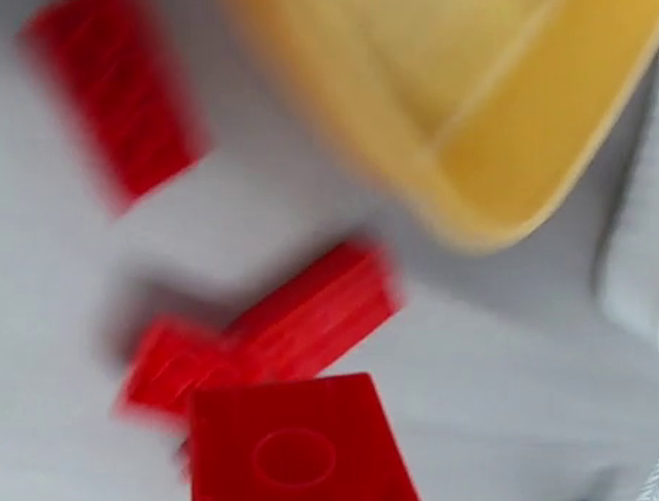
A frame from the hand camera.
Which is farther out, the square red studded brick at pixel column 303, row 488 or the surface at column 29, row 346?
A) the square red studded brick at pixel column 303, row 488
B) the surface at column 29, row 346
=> B) the surface at column 29, row 346
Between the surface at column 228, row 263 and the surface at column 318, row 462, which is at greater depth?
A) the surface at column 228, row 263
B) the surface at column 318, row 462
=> A) the surface at column 228, row 263
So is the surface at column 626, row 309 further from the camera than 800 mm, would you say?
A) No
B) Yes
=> A) No
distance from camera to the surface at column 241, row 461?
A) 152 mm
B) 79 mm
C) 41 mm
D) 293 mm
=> B) 79 mm
